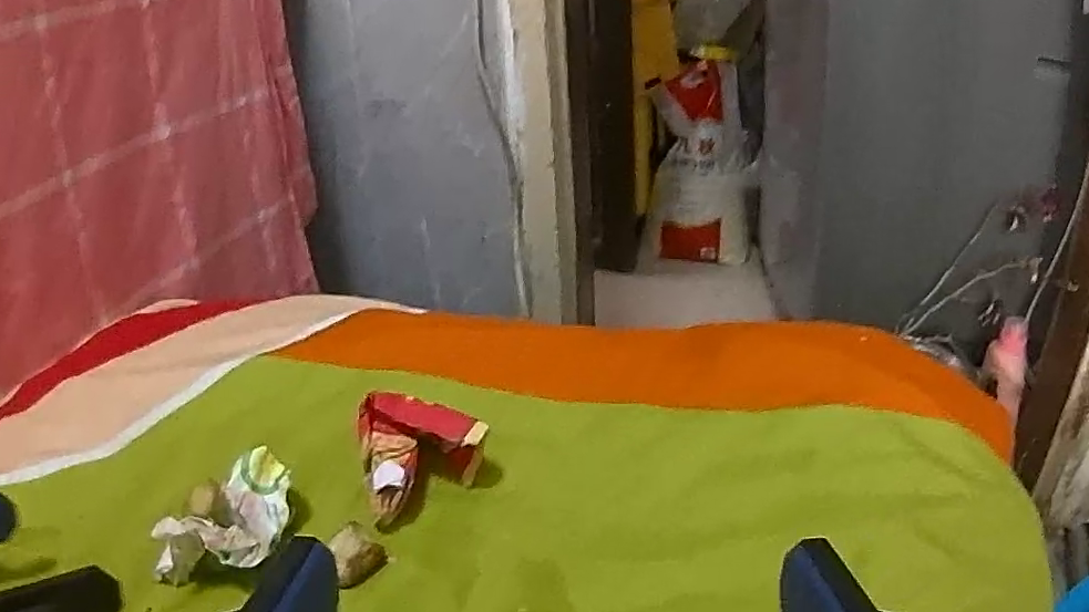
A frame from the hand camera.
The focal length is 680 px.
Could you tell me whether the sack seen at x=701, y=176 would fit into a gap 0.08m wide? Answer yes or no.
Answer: no
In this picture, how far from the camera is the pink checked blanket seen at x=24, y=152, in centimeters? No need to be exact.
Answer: 31cm
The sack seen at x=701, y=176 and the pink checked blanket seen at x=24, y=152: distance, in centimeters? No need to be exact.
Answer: 138cm
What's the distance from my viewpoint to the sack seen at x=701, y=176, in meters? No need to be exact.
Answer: 1.48m
